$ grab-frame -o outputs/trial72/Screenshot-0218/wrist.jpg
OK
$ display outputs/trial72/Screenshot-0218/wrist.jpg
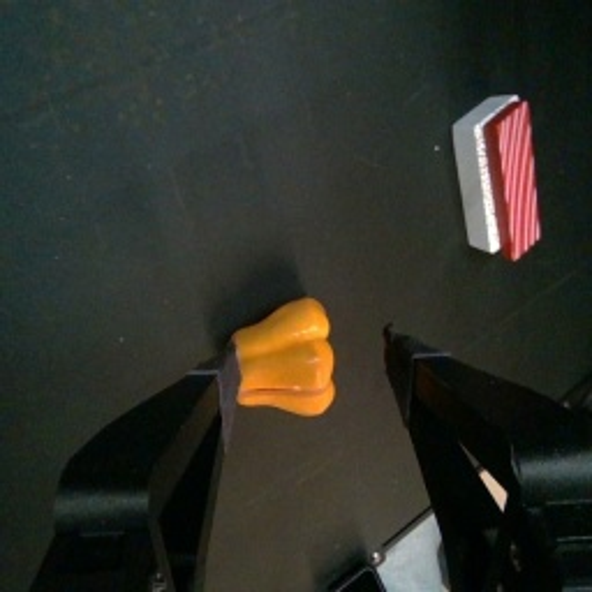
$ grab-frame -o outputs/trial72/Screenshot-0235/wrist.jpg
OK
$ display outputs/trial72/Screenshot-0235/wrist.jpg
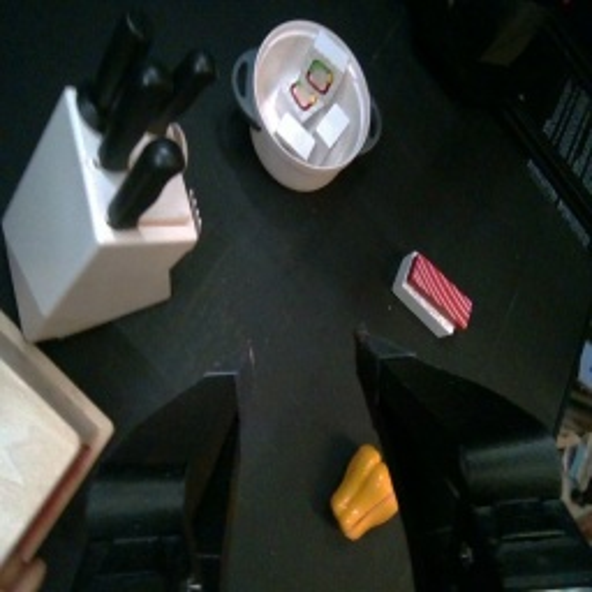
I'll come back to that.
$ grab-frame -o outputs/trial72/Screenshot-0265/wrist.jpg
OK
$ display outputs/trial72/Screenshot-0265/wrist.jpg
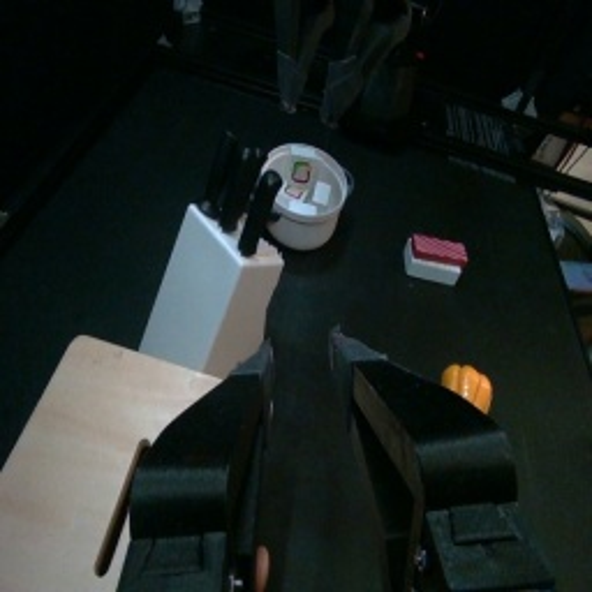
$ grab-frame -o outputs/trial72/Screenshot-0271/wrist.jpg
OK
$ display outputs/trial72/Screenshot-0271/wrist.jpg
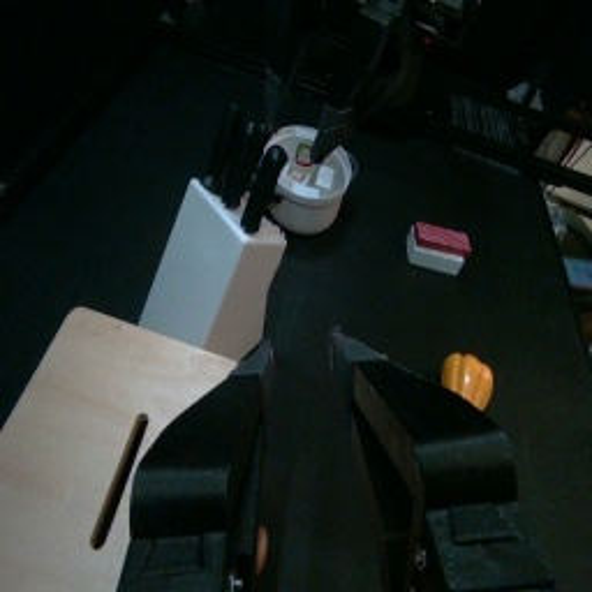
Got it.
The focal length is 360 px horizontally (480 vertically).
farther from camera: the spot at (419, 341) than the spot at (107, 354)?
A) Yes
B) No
A

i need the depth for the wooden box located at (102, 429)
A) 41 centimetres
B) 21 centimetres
B

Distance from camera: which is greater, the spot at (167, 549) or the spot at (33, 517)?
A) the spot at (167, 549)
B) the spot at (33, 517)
B

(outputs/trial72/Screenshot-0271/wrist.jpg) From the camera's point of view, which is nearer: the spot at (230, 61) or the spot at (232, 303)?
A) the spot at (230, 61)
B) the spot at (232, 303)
B

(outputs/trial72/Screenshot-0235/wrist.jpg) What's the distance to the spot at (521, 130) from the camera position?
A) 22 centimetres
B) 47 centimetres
B

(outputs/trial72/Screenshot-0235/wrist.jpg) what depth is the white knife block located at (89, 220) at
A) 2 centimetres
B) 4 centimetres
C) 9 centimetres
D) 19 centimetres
D

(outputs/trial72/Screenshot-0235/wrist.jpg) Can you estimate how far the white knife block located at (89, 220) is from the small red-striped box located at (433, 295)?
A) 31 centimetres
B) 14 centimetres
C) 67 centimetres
A

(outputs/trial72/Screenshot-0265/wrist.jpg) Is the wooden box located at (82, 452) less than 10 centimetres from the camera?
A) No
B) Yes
A

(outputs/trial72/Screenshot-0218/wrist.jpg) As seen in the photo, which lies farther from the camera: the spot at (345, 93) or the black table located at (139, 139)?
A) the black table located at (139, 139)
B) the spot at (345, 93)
B

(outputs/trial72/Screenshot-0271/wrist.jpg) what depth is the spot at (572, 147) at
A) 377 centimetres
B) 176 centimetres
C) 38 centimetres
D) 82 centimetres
D

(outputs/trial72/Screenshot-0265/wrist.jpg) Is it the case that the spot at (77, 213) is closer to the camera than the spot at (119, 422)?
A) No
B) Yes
A

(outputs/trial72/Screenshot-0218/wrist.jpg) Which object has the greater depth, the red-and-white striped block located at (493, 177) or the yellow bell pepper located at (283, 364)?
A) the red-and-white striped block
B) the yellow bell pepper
A

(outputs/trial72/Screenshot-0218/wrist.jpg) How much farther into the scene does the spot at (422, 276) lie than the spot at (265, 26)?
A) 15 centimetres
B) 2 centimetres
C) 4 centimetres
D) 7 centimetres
D

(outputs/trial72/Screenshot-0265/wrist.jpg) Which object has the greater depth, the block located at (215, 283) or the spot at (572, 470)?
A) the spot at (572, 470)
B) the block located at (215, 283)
A

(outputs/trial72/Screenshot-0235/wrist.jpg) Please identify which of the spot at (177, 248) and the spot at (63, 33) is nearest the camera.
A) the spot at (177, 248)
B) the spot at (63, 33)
A

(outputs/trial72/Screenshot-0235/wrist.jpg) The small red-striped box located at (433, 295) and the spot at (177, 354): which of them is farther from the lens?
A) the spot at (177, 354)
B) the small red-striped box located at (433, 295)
B

